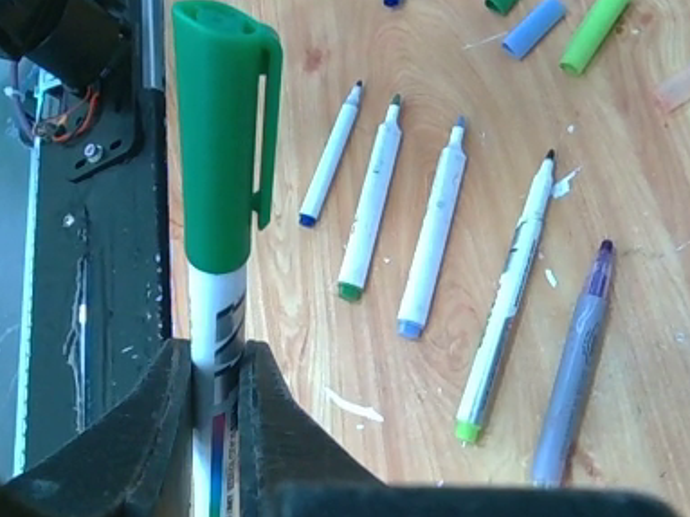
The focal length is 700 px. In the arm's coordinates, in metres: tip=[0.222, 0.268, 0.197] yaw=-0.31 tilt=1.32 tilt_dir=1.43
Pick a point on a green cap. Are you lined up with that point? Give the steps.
Green cap: at (222, 137)
Going straight down, the gripper lands at: (476, 460)
Offset right in the picture: about 0.035 m (measured parallel to the ground, though from here the point appears left of the landing spot)
Offset up in the picture: about 0.015 m
Picture right, in the arm's axes = (cos(yaw), sin(yaw)) = (cos(-0.31), sin(-0.31)) = (0.952, -0.305)
Picture up, in the arm's axes = (-sin(yaw), cos(yaw)) = (0.305, 0.952)
Move = offset right * picture right + offset up * picture up = 0.035 * (0.952, -0.305) + 0.015 * (0.305, 0.952) = (0.038, 0.004) m
Target = tip + move = (0.222, 0.268) + (0.038, 0.004) = (0.260, 0.272) m
Distance to move = sqrt(0.038^2 + 0.004^2) = 0.038 m
Lined up (within 0.02 m)? 0.038 >= 0.02, so no
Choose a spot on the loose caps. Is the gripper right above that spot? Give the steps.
Loose caps: at (543, 20)
Going straight down, the gripper lands at: (476, 460)
Offset right in the picture: about 0.060 m
Offset up in the picture: about 0.198 m
Picture right, in the arm's axes = (cos(yaw), sin(yaw)) = (cos(-0.31), sin(-0.31)) = (0.952, -0.305)
Picture up, in the arm's axes = (-sin(yaw), cos(yaw)) = (0.305, 0.952)
Move = offset right * picture right + offset up * picture up = 0.060 * (0.952, -0.305) + 0.198 * (0.305, 0.952) = (0.118, 0.170) m
Target = tip + move = (0.222, 0.268) + (0.118, 0.170) = (0.340, 0.438) m
Distance to move = sqrt(0.118^2 + 0.170^2) = 0.207 m
Lined up (within 0.02 m)? 0.207 >= 0.02, so no
